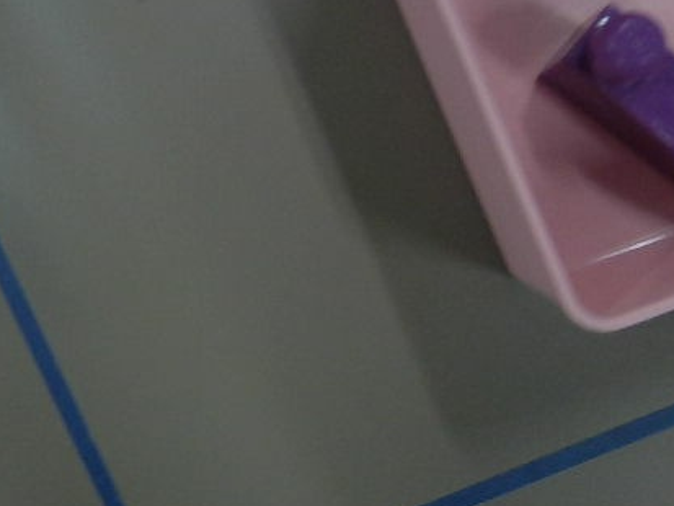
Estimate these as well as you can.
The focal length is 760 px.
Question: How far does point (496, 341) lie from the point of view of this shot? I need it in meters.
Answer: Roughly 0.374 meters.

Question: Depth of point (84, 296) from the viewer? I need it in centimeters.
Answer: Roughly 36.9 centimeters.

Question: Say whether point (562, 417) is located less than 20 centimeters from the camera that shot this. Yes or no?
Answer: No.

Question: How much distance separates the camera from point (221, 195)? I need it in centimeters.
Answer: Roughly 37.0 centimeters.

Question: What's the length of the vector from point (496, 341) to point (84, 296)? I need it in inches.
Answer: Roughly 8.0 inches.

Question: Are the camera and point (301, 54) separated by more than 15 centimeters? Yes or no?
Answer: Yes.

